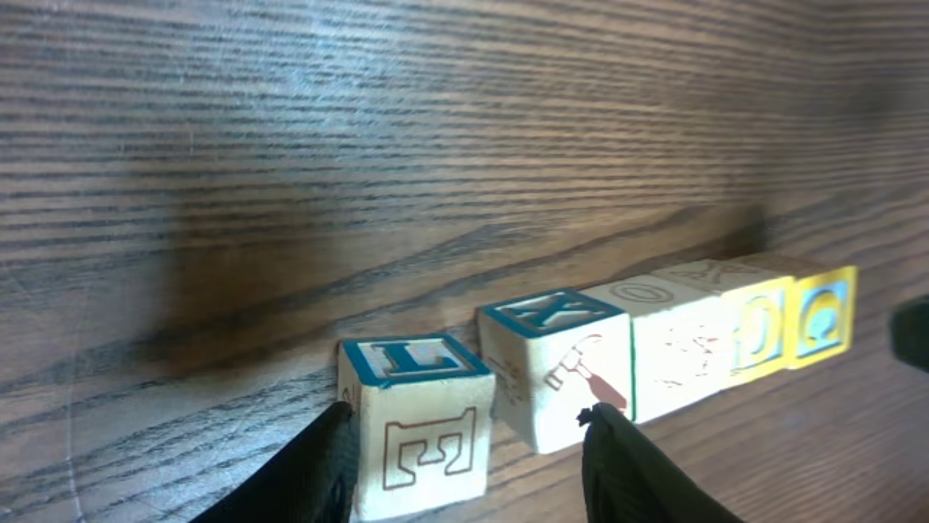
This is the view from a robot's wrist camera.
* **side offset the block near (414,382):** 0.9cm left
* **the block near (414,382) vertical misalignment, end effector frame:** 1.0cm up
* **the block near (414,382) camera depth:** 9.3cm
